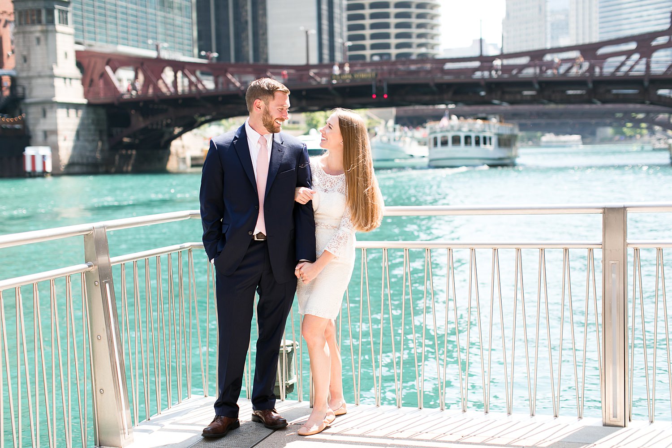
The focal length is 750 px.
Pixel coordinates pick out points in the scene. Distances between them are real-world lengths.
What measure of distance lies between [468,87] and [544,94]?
553 centimetres

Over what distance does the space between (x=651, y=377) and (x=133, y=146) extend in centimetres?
6425

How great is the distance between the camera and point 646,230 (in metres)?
26.0

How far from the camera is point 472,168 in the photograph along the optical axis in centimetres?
6919

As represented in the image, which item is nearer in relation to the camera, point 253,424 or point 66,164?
point 253,424

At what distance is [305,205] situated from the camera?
14.0 feet

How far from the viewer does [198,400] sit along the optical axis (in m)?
5.20

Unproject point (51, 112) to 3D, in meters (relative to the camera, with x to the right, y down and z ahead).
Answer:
(-25.25, -9.87, 66.19)

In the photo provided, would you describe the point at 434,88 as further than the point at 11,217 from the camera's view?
Yes

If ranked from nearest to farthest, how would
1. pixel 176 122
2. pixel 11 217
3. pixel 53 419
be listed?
1. pixel 53 419
2. pixel 11 217
3. pixel 176 122

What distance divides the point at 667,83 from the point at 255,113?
50.5 metres

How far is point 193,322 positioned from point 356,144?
418 inches

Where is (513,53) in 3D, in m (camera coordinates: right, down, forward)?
(14.60, -14.05, 61.50)

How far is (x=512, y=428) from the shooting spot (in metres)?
4.41

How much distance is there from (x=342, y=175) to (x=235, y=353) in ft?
3.95

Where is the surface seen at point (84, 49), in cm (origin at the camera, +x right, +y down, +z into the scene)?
(-2614, -1818, 7756)

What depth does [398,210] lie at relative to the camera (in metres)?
4.74

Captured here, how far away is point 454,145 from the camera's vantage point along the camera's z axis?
73812 mm

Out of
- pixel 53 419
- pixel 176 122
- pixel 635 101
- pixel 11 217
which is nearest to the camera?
pixel 53 419

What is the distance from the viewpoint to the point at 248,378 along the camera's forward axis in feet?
17.1

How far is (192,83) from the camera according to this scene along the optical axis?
2564 inches

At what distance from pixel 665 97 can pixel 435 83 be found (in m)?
15.3

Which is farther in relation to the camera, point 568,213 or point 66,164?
point 66,164
